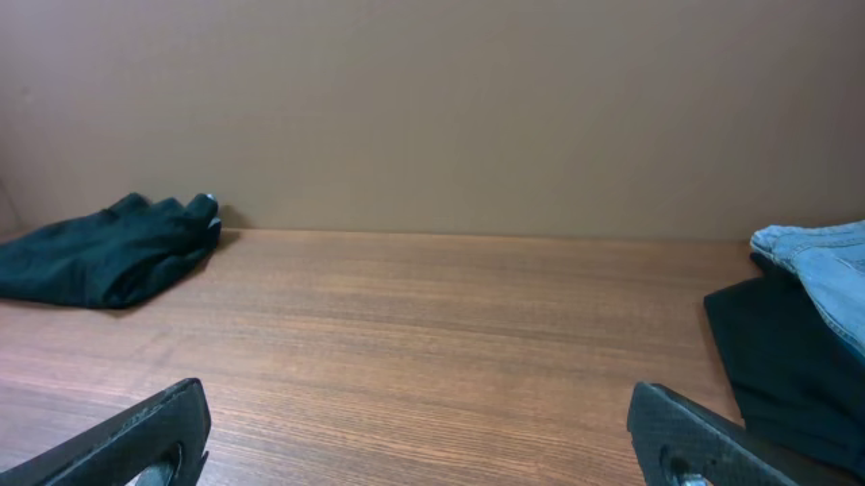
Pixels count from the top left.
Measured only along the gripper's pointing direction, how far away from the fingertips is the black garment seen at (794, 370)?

190 millimeters

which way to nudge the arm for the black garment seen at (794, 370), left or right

Right

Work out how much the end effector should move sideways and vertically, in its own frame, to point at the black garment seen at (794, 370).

Right by 277 millimeters; down by 156 millimeters

